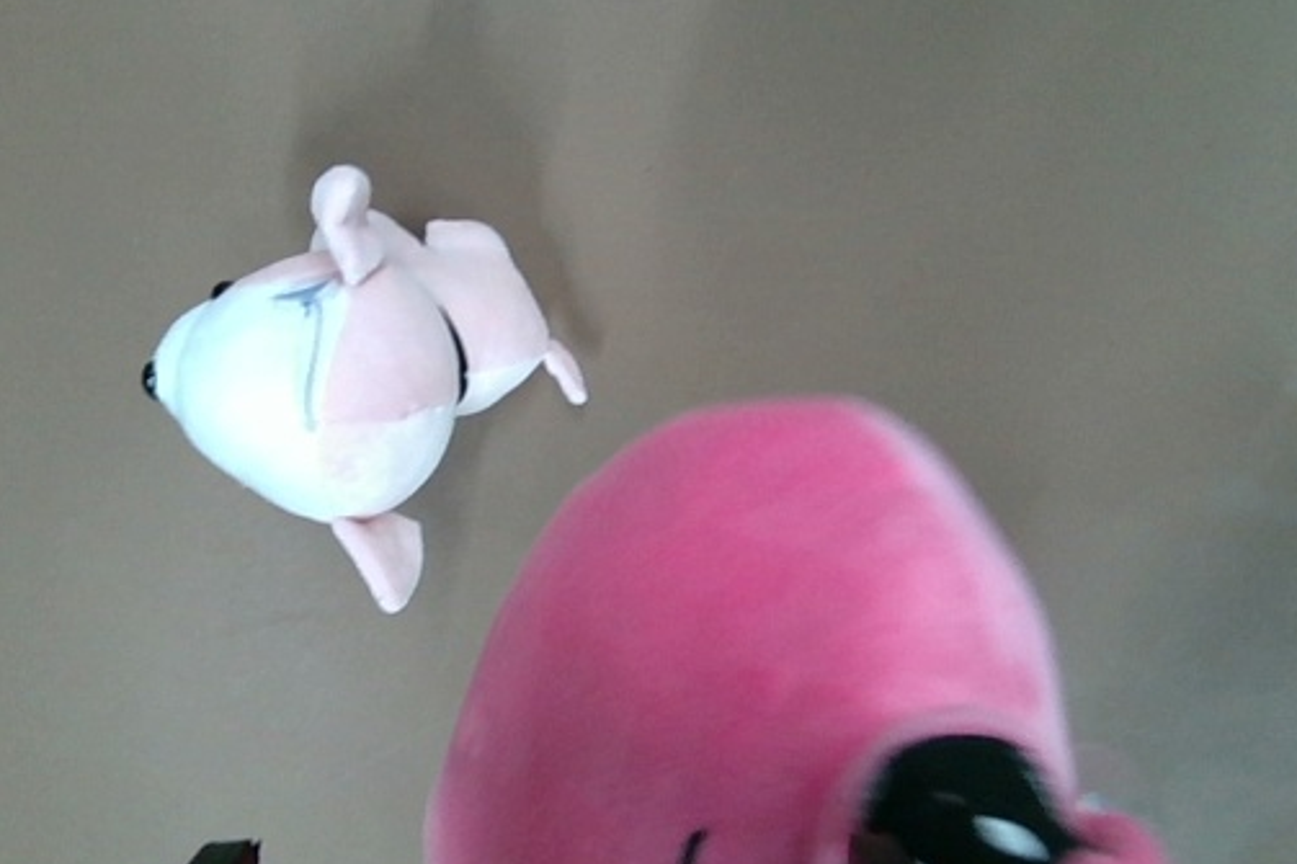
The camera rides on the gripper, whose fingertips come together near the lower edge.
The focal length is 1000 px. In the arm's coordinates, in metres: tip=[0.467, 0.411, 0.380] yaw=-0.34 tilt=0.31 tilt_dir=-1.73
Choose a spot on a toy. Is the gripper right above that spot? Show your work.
Toy: pixel (743, 718)
Spot straight below the gripper: (554, 852)
Error right in the image ≈ 0.031 m
Error up in the image ≈ 0.024 m
Image right, in the arm's axes = (cos(yaw), sin(yaw)) = (cos(-0.34), sin(-0.34)) = (0.943, -0.333)
Image up, in the arm's axes = (-sin(yaw), cos(yaw)) = (0.333, 0.943)
Move = error right · image right + error up · image up = 0.031 · (0.943, -0.333) + 0.024 · (0.333, 0.943) = (0.037, 0.012) m
Target = tip + move = (0.467, 0.411) + (0.037, 0.012) = (0.504, 0.423) m
Distance to move = √(0.037² + 0.012²) = 0.039 m
Lined up (within 0.02 m)? 0.039 ≥ 0.02, so no
